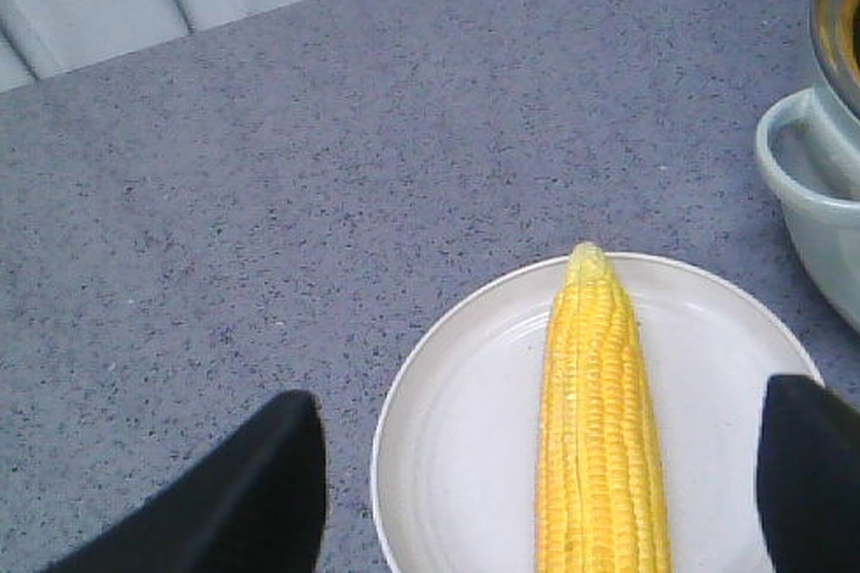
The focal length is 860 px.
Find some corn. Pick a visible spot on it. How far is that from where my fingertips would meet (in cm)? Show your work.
Where the fingertips would meet: pixel (540, 436), depth ≈ 12.0 cm
Corn: pixel (603, 558), depth ≈ 31.2 cm
Ahead = object depth - fingertip depth = 31.2 - 12.0 = 19.2 cm
Right of the fingertips ≈ 2.3 cm
Down from the fingertips ≈ 9.1 cm
Distance = √(ahead² + right² + down²) = √(19.2² + 2.3² + 9.1²) = 21.4 cm
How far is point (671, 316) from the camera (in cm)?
42.4
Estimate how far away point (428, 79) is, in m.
0.59
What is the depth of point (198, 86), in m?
0.63
